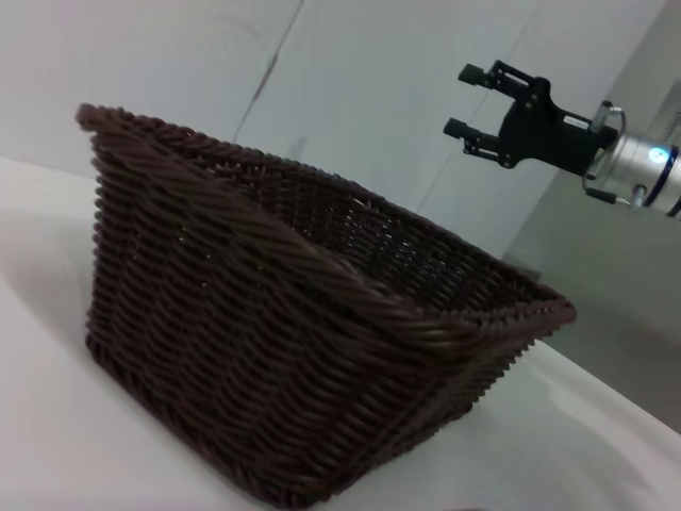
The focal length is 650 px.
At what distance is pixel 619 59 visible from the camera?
1.177 m

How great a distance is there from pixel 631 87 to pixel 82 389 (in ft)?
3.876

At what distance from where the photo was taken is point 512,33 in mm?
882

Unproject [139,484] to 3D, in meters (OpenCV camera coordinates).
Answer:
(-0.081, 0.096, 0.276)

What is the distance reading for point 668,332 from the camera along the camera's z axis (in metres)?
1.242

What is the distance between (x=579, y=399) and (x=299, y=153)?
0.446m

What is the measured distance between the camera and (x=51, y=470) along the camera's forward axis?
259 millimetres

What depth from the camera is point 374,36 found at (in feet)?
2.256

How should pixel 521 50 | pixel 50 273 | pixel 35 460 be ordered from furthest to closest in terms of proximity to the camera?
pixel 521 50, pixel 50 273, pixel 35 460

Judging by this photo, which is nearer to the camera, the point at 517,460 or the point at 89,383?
the point at 89,383

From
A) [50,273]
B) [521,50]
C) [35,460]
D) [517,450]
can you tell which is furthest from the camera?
[521,50]

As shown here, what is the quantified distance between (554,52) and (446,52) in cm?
28.9

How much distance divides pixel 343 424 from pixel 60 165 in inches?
14.85

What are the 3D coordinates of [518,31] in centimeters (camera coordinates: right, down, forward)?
(25.2, -30.9, 89.0)

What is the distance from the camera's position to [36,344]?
327 mm

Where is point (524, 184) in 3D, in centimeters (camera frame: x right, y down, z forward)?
(34.2, -13.2, 117.0)

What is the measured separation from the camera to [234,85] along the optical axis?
1.963ft

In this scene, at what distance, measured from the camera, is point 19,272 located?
1.247 ft

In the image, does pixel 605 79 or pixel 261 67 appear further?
pixel 605 79

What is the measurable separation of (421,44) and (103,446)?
23.84 inches

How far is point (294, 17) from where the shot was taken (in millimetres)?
600

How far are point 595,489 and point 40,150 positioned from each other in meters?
0.531

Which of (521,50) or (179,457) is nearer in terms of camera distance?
(179,457)
